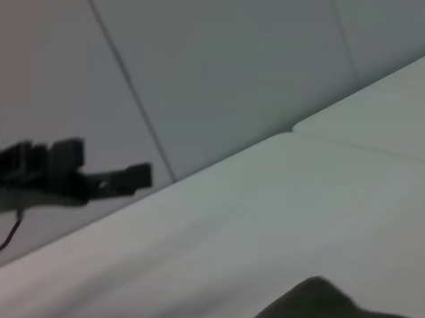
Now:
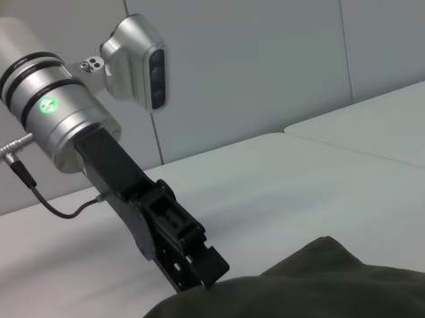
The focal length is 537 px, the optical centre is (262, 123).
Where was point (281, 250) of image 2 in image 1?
[293, 284]
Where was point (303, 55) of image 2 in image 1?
[301, 48]
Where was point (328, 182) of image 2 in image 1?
[338, 191]
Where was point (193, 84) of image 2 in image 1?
[191, 98]
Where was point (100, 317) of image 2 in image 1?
out of view
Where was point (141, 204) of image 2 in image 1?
moved
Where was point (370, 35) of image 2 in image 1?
[369, 15]
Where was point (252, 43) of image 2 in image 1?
[246, 46]
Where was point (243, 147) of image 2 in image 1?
[251, 154]
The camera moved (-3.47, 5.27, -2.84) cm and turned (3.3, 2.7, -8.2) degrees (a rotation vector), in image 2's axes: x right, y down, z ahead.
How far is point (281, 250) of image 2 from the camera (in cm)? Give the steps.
Match in image 1: (293, 284)
Lens distortion: small
Without the rotation = (293, 284) rotated by (-3.3, -2.7, 8.2) degrees = (242, 319)
Shift in y = 319 − 250 = 69 px
Pixels from centre = 319 − 123 = 196 px
Depth = (focal length × move down − pixels from centre × move ahead) ÷ shift = (537 × 5.27 − 196 × (-2.84)) ÷ 69 = (2829.99 − (-556.64)) ÷ 69 = 3386.63 ÷ 69 = 49.1 cm
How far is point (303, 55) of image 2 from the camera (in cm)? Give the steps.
Match in image 1: (301, 48)
Lens distortion: small
Without the rotation = (301, 48) rotated by (-3.3, -2.7, 8.2) degrees = (284, 84)
Shift in y = 84 − 55 = 29 px
Pixels from centre = 84 − 123 = -39 px
Depth = (focal length × move down − pixels from centre × move ahead) ÷ shift = (537 × 5.27 − (-39) × (-2.84)) ÷ 29 = (2829.99 − 110.76) ÷ 29 = 2719.23 ÷ 29 = 93.8 cm
